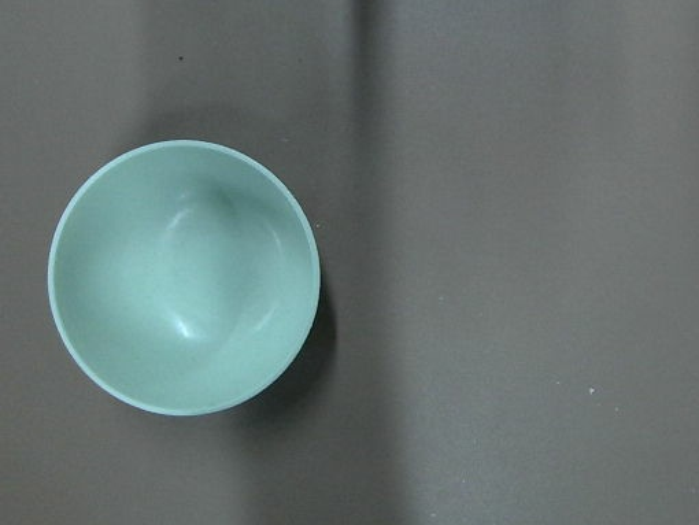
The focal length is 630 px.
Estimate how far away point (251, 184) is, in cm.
33.6
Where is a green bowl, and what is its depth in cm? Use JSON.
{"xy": [184, 266], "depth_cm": 36.6}
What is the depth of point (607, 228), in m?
0.36
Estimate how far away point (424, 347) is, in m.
0.37
